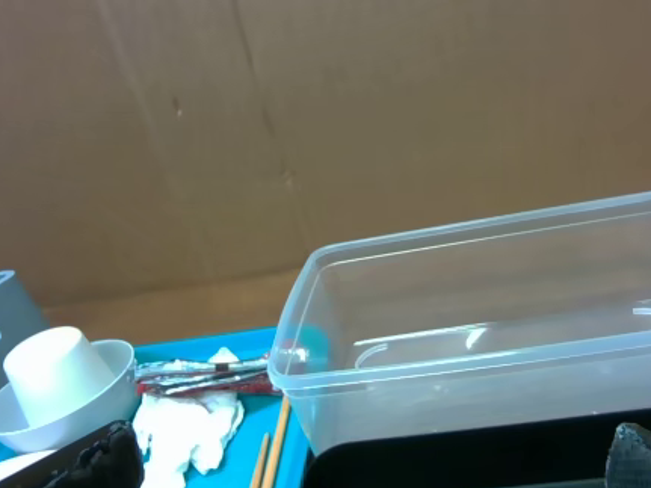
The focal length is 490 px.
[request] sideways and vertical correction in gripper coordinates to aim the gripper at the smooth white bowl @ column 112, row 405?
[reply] 209 mm left; 189 mm down.
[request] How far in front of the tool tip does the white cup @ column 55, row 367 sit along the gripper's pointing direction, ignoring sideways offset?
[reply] 235 mm.
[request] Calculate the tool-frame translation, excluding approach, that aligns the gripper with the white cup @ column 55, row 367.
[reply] 245 mm left; 152 mm down.
